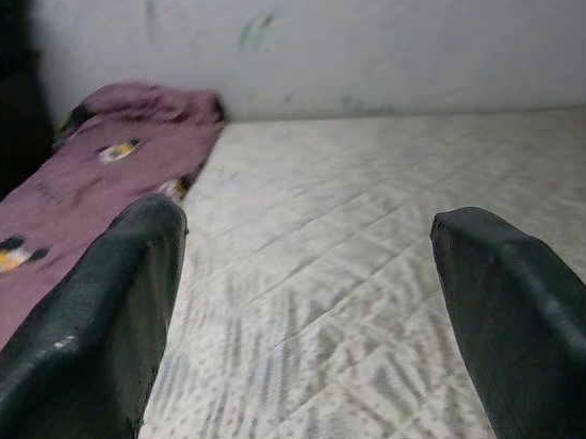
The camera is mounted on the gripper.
[INFO] nearer of the spot at pixel 564,298 and the spot at pixel 220,220: The spot at pixel 564,298
[INFO] nearer of the spot at pixel 83,189 and the spot at pixel 258,386: The spot at pixel 258,386
[INFO] nearer of the spot at pixel 414,290 and the spot at pixel 303,386: The spot at pixel 303,386
[INFO] 3D distance between the spot at pixel 370,380 and the spot at pixel 564,298: 54.6 cm
[INFO] measured depth of the spot at pixel 370,380: 57.2 cm
